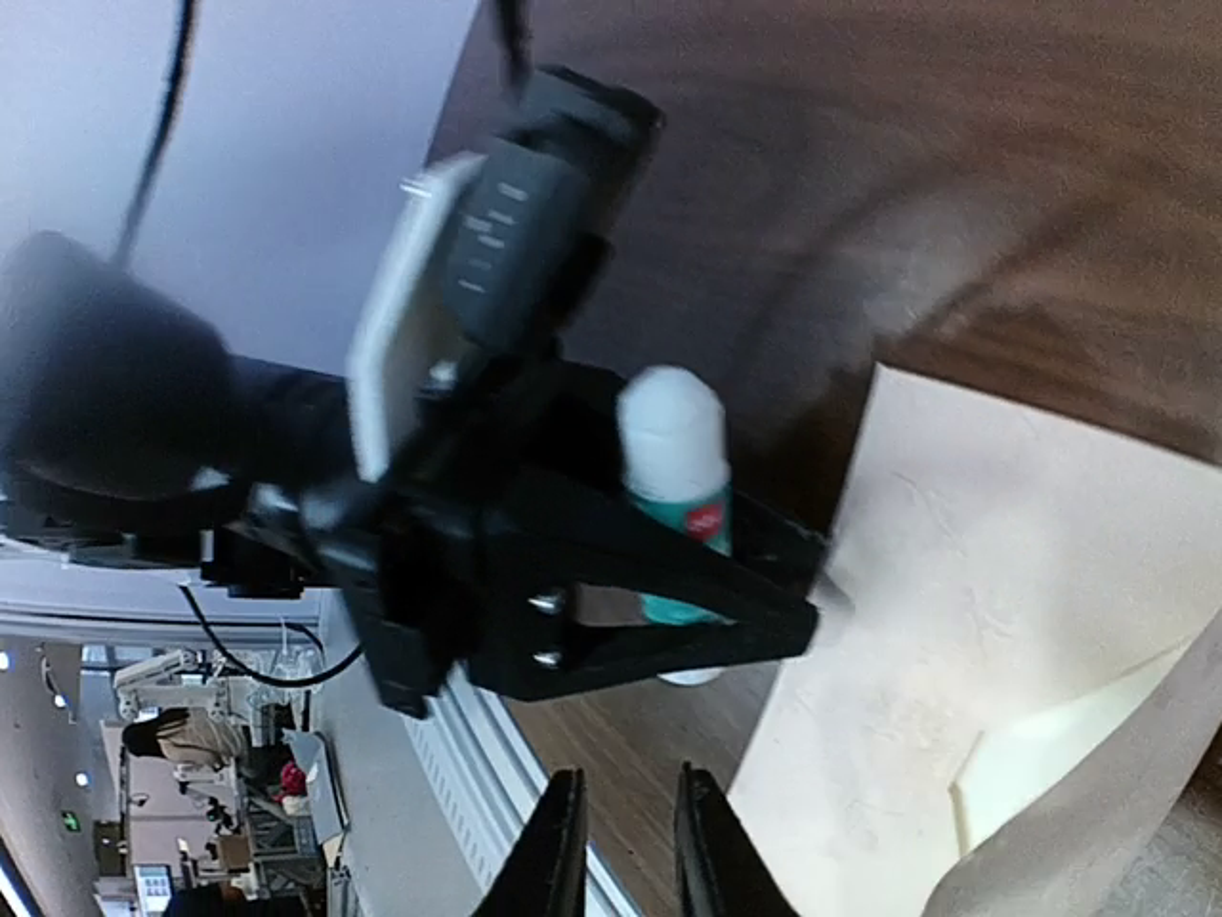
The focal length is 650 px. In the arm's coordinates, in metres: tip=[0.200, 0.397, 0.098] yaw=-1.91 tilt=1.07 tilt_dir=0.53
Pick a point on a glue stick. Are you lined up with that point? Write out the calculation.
Glue stick: pixel (673, 501)
Where the gripper would land, going straight down: (919, 705)
Error right in the image ≈ -0.025 m
Error up in the image ≈ 0.053 m
Image right, in the arm's axes = (cos(yaw), sin(yaw)) = (cos(-1.91), sin(-1.91)) = (-0.333, -0.943)
Image up, in the arm's axes = (-sin(yaw), cos(yaw)) = (0.943, -0.333)
Move = error right × image right + error up × image up = -0.025 × (-0.333, -0.943) + 0.053 × (0.943, -0.333) = (0.058, 0.006) m
Target = tip + move = (0.200, 0.397) + (0.058, 0.006) = (0.258, 0.403) m
Length of the move = √(0.058² + 0.006²) = 0.058 m
Lined up (within 0.02 m)? 0.058 ≥ 0.02, so no
